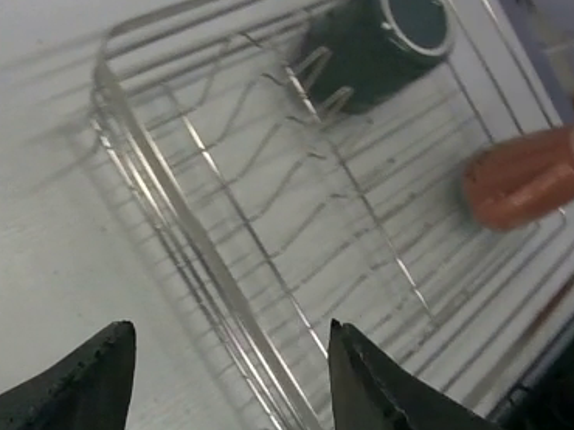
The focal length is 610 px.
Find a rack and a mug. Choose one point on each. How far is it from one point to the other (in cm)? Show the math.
Rack: pixel (297, 215), depth ≈ 49.4 cm
Mug: pixel (523, 176), depth ≈ 50.7 cm
Offset across the image ≈ 19.5 cm
Depth offset = 50.7 - 49.4 = 1.3 cm
Distance = √(offset across the image² + depth offset²) = √(19.5² + 1.3²) = 19.5 cm
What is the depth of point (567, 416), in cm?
55.5
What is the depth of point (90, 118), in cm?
42.2
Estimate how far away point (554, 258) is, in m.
0.650
